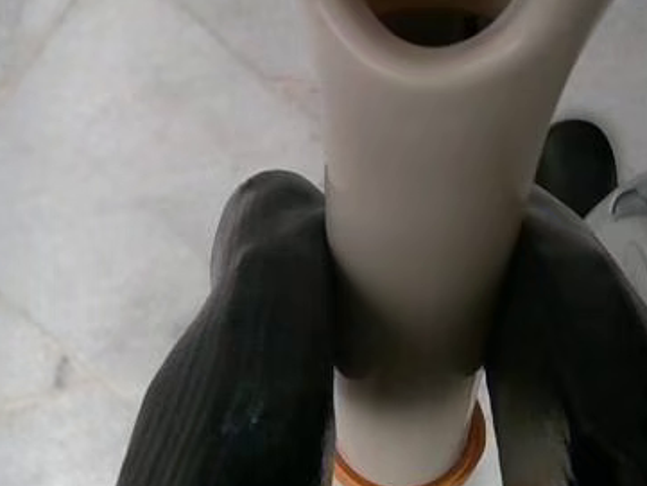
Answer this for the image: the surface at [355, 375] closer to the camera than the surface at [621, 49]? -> Yes
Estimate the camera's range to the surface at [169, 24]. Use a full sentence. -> From the lens, the surface at [169, 24] is about 63.7 centimetres away.
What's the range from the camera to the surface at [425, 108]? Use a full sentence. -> The camera sees the surface at [425, 108] at a depth of 6.0 centimetres.
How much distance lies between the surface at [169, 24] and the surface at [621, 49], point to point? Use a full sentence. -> Between the surface at [169, 24] and the surface at [621, 49], the distance is 38.8 centimetres.
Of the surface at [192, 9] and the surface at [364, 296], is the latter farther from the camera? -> No
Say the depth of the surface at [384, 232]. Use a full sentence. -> By my estimate, the surface at [384, 232] is 7.2 centimetres from the camera.
